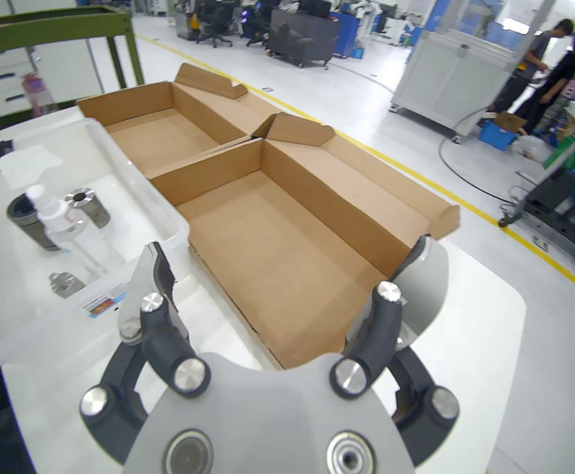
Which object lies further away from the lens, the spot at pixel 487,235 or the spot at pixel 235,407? Of the pair the spot at pixel 487,235 and the spot at pixel 235,407, the one farther out is the spot at pixel 487,235.
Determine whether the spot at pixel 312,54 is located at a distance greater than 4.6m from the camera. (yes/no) No
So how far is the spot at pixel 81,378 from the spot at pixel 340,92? The spot at pixel 340,92 lies at a distance from the spot at pixel 81,378 of about 3.37m.
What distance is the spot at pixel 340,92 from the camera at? The depth of the spot at pixel 340,92 is 2.77m.
